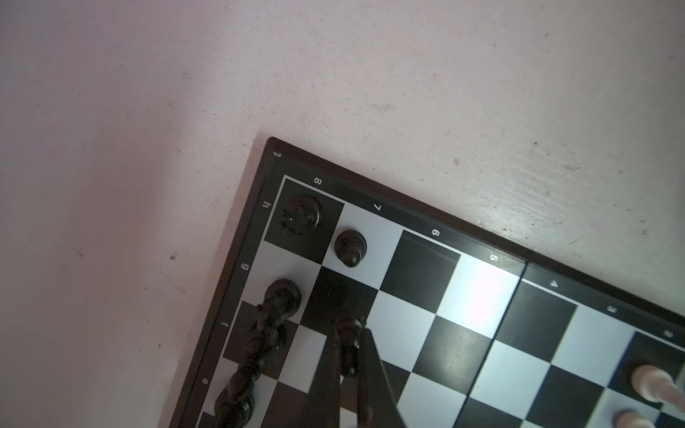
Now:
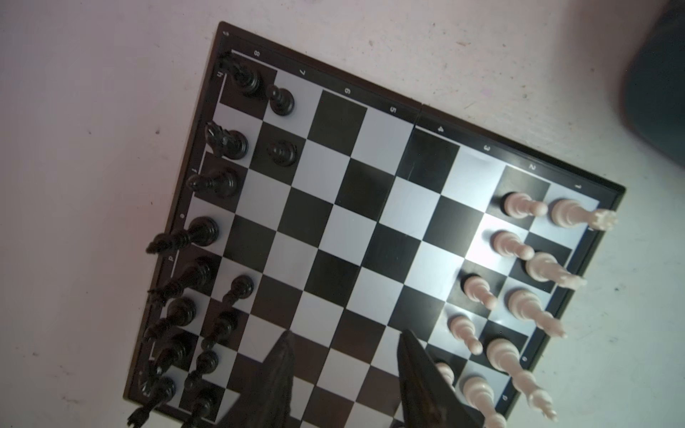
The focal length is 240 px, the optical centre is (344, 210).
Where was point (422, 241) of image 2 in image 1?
[524, 420]
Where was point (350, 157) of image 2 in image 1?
[435, 315]
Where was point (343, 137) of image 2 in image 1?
[428, 290]
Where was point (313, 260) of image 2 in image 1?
out of view
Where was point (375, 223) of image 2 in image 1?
[464, 396]
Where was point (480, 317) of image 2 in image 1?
out of view
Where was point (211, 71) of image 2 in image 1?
[255, 200]
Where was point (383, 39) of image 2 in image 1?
[472, 158]
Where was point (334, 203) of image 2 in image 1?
[411, 371]
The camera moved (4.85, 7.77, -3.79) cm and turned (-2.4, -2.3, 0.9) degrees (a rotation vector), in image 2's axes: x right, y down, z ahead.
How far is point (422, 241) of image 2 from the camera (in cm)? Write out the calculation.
Match in image 1: (524, 420)
Lens distortion: small, but non-square pixels can throw off triangulation
Depth ≈ 16.5 cm
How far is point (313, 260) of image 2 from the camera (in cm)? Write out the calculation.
Match in image 1: out of view, so can't triangulate
Depth ≈ 17.1 cm
